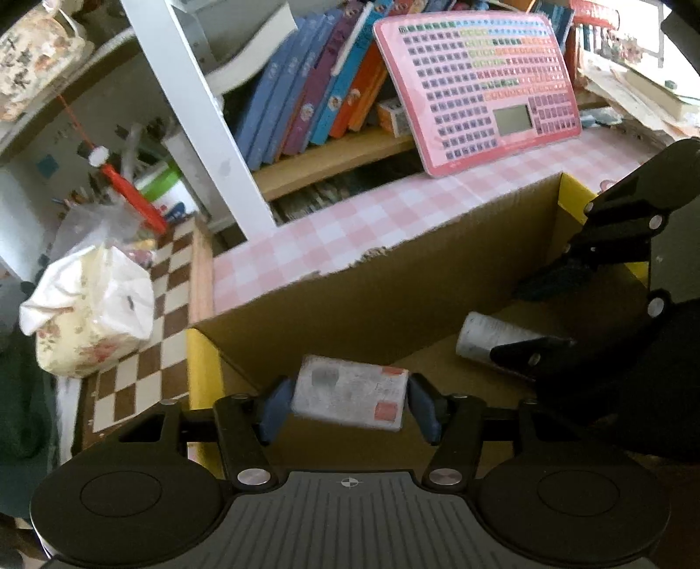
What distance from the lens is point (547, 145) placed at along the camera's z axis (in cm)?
39.3

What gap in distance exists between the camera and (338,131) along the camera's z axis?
0.407m

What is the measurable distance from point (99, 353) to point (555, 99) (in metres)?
0.662

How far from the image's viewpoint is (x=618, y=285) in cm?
14.4

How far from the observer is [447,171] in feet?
1.229

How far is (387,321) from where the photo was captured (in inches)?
8.02

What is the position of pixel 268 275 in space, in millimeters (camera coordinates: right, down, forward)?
(-88, -28, 337)

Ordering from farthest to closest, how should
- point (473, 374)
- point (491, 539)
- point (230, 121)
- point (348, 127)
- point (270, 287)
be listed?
point (348, 127)
point (230, 121)
point (270, 287)
point (473, 374)
point (491, 539)

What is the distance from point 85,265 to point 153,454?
0.251 metres

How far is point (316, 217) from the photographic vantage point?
0.384 metres

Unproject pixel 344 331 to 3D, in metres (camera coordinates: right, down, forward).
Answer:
(-0.004, 0.017, 0.195)

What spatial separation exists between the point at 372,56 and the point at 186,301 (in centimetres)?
36.9

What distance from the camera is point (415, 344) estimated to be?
0.237 meters

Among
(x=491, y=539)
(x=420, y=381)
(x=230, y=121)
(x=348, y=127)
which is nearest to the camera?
(x=491, y=539)

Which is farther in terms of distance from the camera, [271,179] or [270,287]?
[271,179]

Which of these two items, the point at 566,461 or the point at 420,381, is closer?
the point at 566,461

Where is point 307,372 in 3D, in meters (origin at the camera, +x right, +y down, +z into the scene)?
(-0.020, 0.033, 0.150)

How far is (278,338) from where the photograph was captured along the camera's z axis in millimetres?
181

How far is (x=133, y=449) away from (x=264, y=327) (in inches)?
4.44

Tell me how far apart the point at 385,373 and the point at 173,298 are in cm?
22.3

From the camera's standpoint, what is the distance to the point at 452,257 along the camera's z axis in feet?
0.593

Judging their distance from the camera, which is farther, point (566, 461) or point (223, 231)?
point (223, 231)

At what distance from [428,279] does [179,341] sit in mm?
197
